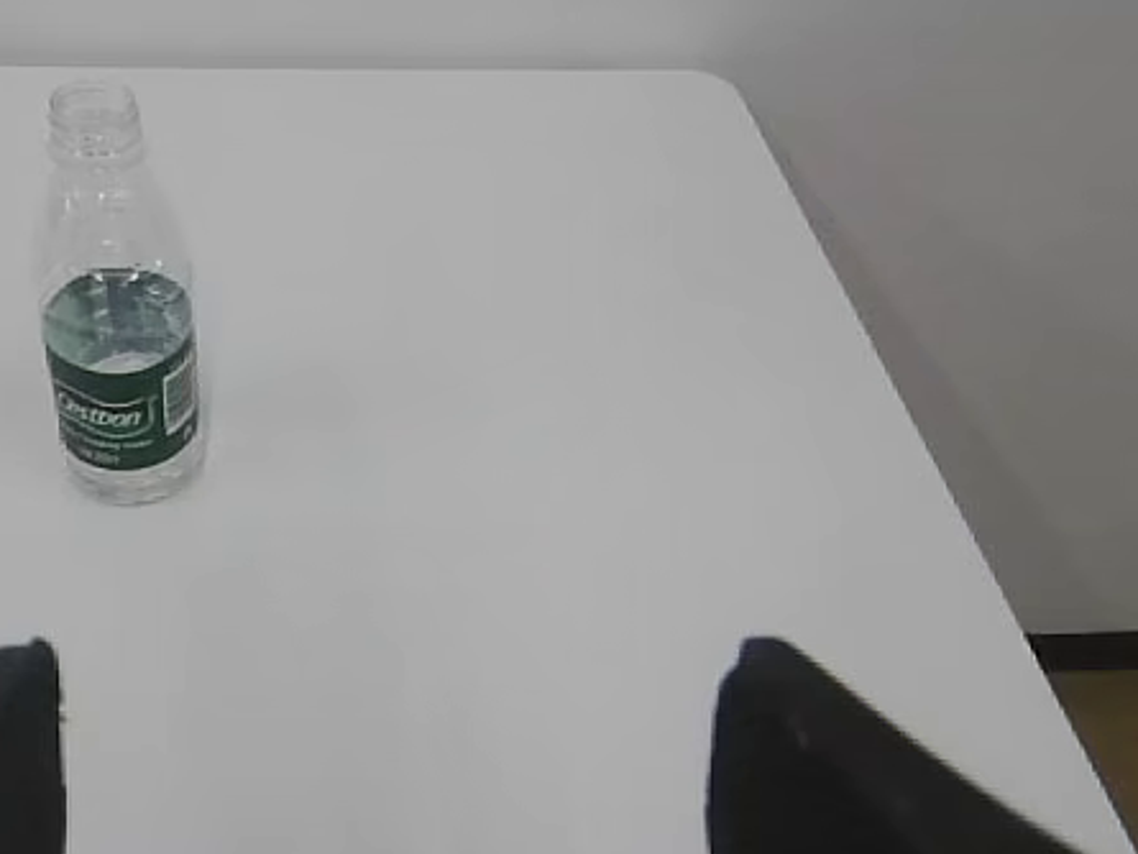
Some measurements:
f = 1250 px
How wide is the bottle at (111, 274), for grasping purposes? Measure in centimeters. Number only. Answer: 5.2
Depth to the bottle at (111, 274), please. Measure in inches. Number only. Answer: 17.3
